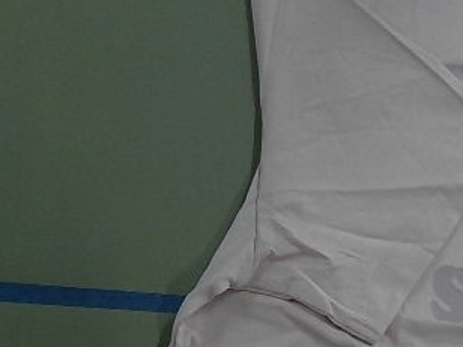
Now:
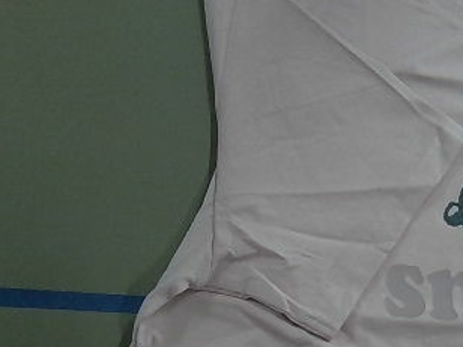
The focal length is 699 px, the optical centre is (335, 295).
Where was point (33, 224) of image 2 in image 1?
[72, 219]
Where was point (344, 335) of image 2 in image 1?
[389, 340]
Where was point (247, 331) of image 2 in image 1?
[288, 333]
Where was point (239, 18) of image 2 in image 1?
[285, 6]
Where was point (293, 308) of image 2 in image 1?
[336, 310]
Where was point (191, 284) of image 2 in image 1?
[232, 284]
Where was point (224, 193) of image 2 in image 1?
[267, 189]
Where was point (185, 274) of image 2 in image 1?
[226, 273]
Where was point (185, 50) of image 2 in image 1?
[229, 39]
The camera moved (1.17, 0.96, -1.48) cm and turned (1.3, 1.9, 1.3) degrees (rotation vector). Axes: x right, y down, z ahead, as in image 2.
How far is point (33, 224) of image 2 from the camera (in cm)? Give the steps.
Same point in image 1: (72, 219)
Lens distortion: small
Corrected for the turn = (72, 219) rotated by (-1.3, -1.9, -1.3) degrees = (44, 240)
Shift in y = 240 - 224 = 16 px
Pixels from centre = 240 - 295 = -55 px
Depth = (focal length * move down - pixels from centre * move ahead) / shift = (699 * 0.96 - (-55) * (-1.48)) / 16 = (671.04 - 81.4) / 16 = 589.64 / 16 = 36.9 cm
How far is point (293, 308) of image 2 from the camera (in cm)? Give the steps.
Same point in image 1: (336, 310)
Lens distortion: small
Corrected for the turn = (336, 310) rotated by (-1.3, -1.9, -1.3) degrees = (313, 326)
Shift in x = 313 - 293 = 20 px
Pixels from centre = 313 - 335 = -22 px
Depth = (focal length * move right - pixels from centre * move ahead) / shift = (699 * 1.17 - (-22) * (-1.48)) / 20 = (817.83 - 32.56) / 20 = 785.27 / 20 = 39.3 cm
